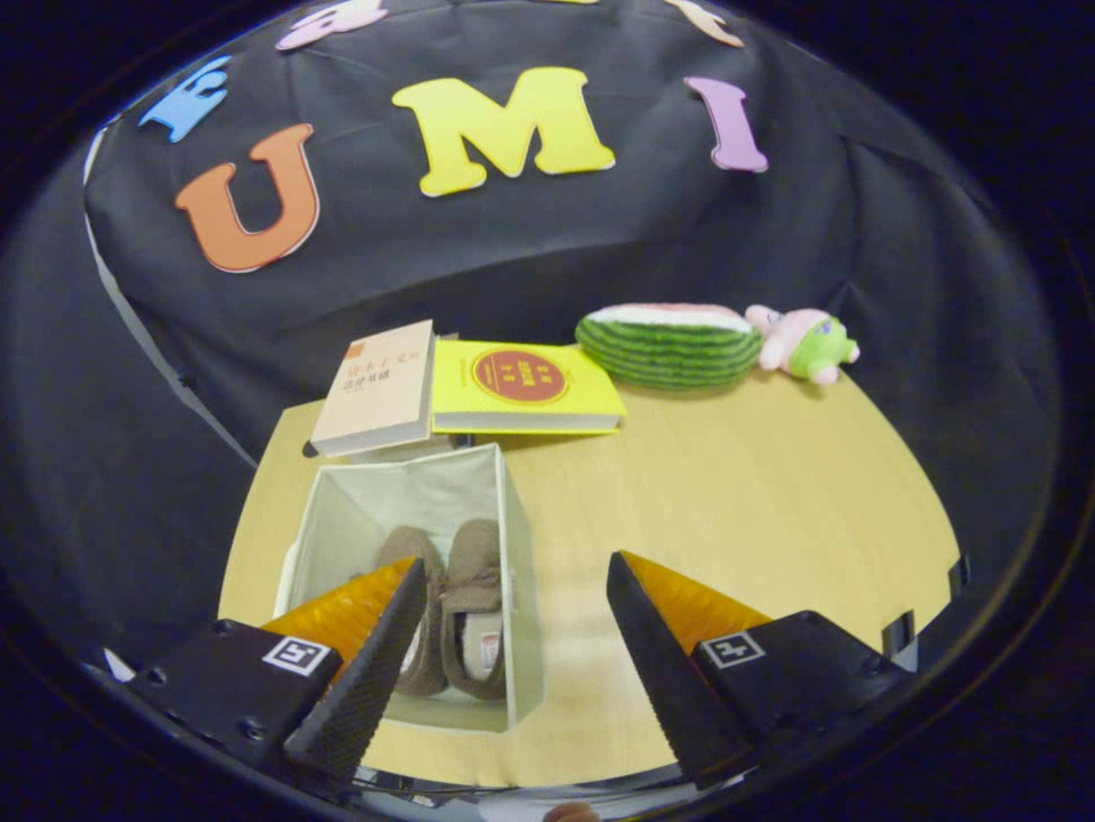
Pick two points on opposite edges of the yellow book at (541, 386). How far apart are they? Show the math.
Physical size ≈ 25.8 cm
Edge pixels: (432, 386), (613, 386)
Size in pixels = 613 - 432 = 181 px
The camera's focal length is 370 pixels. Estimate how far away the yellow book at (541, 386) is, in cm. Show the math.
Depth = focal length * physical size / size in pixels = 370 * 25.8 / 181 = 52.7 cm
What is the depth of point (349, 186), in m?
0.464
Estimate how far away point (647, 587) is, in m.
0.111
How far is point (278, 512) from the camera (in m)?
0.504
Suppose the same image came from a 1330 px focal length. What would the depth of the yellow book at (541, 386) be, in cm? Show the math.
Depth = focal length * physical size / size in pixels = 1330 * 25.8 / 181 = 189.6 cm
